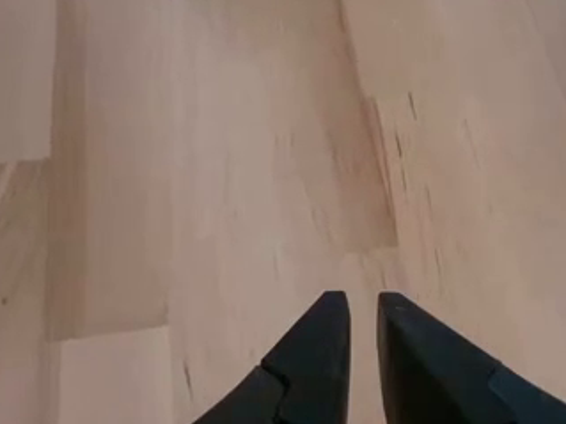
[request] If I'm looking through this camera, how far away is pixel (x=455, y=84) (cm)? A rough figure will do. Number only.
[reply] 26
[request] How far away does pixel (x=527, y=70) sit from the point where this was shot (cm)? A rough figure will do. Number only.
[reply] 27
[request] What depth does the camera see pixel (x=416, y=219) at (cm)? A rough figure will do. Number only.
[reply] 24
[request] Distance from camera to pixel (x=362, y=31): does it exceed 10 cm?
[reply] Yes
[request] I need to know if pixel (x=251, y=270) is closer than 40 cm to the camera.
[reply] Yes
